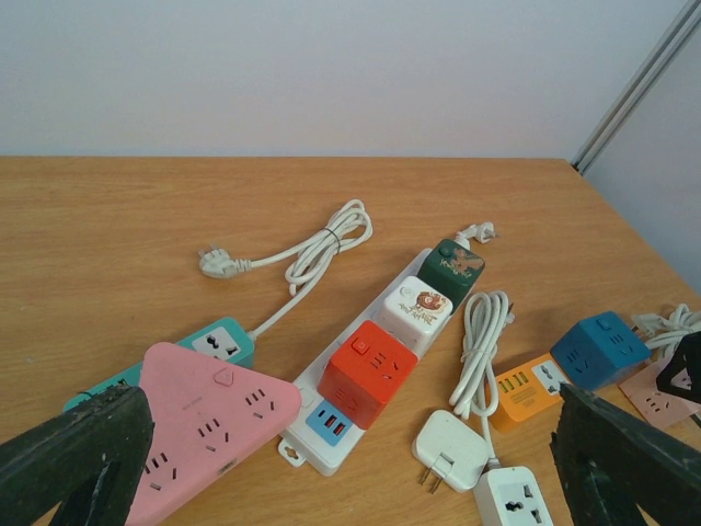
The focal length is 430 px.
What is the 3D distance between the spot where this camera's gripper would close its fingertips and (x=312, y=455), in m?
0.298

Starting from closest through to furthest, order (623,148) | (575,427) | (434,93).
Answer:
(575,427) < (434,93) < (623,148)

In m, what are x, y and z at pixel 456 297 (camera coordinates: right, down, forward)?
(0.117, 0.040, 0.460)

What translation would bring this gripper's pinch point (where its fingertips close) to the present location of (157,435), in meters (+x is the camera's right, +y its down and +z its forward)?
(-0.140, 0.095, 0.216)

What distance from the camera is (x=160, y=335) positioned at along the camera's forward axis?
0.429 metres

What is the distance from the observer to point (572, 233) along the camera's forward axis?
27.93 inches

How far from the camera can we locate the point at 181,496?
0.965 ft

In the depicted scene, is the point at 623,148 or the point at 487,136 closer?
the point at 487,136

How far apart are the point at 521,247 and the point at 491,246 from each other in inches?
2.19

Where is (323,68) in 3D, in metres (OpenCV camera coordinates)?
(-0.032, -0.263, 0.587)

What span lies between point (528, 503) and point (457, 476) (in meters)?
0.062

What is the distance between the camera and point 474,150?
31.33 inches

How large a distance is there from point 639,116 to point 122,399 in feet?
3.185

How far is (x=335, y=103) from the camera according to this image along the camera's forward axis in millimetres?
635

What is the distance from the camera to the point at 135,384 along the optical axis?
14.22 inches

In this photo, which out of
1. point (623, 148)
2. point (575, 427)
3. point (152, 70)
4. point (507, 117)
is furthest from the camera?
point (623, 148)

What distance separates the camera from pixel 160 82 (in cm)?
53.6

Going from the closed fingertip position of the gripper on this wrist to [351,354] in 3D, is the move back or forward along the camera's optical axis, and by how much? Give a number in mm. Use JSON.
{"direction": "forward", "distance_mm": 265}

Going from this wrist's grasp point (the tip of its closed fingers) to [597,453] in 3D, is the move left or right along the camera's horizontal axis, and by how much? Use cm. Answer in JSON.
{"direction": "right", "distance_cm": 4.5}

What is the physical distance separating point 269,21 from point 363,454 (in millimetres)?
500

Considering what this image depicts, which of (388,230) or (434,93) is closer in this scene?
(388,230)

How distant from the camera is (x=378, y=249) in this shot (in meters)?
0.582

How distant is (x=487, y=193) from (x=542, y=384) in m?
0.373

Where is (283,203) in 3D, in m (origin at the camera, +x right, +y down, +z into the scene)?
(-0.090, -0.079, 0.601)

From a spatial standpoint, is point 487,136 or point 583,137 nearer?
point 487,136

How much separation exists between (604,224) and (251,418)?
701 mm

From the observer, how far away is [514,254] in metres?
0.640
